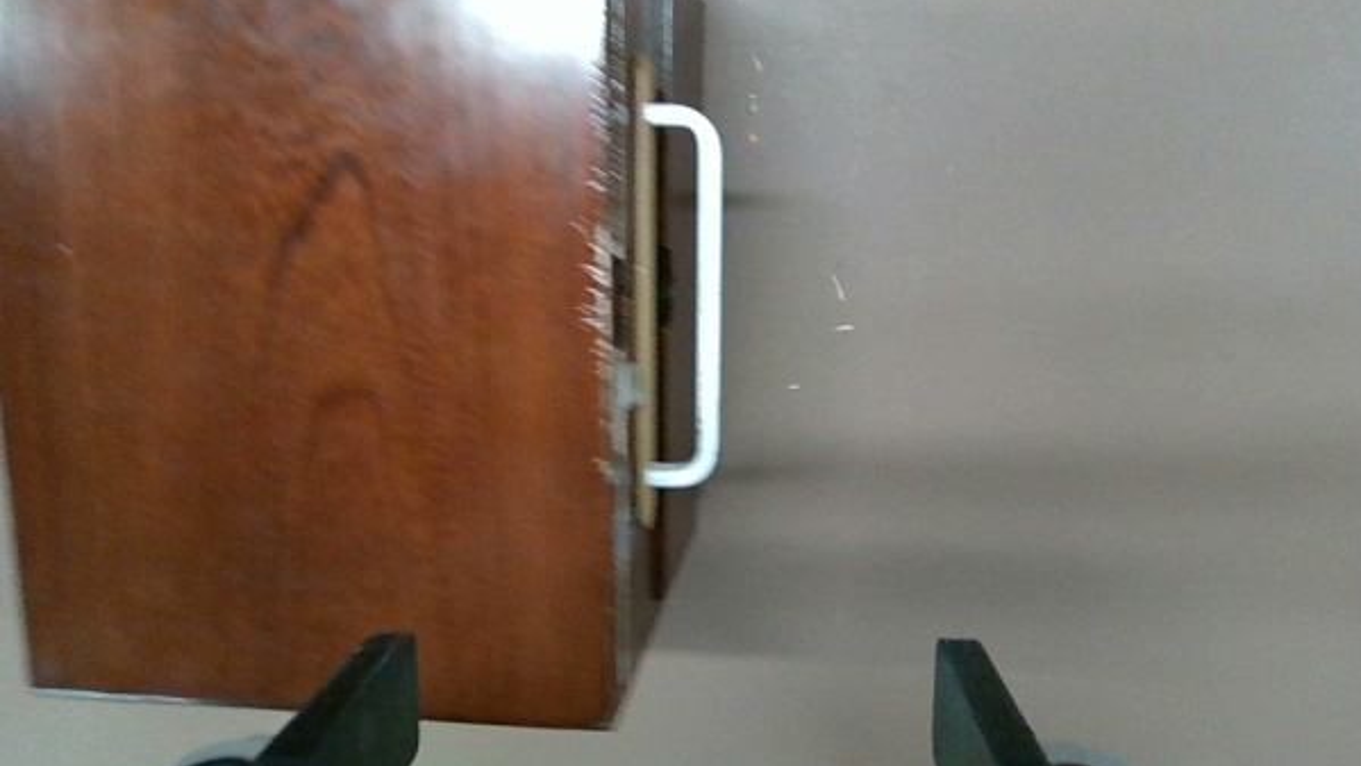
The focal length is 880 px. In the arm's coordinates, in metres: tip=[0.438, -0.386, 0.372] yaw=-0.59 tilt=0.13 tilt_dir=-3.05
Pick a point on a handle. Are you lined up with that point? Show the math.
Handle: at (703, 292)
Where the gripper would land: (782, 320)
Error right in the picture ≈ -0.025 m
Error up in the picture ≈ 0.039 m
Picture right, in the arm's axes = (cos(yaw), sin(yaw)) = (cos(-0.59), sin(-0.59)) = (0.831, -0.556)
Picture up, in the arm's axes = (-sin(yaw), cos(yaw)) = (0.556, 0.831)
Move = error right × picture right + error up × picture up = -0.025 × (0.831, -0.556) + 0.039 × (0.556, 0.831) = (0.001, 0.046) m
Target = tip + move = (0.438, -0.386) + (0.001, 0.046) = (0.439, -0.340) m
Distance to move = √(0.001² + 0.046²) = 0.046 m
Lined up (within 0.02 m)? 0.046 ≥ 0.02, so no
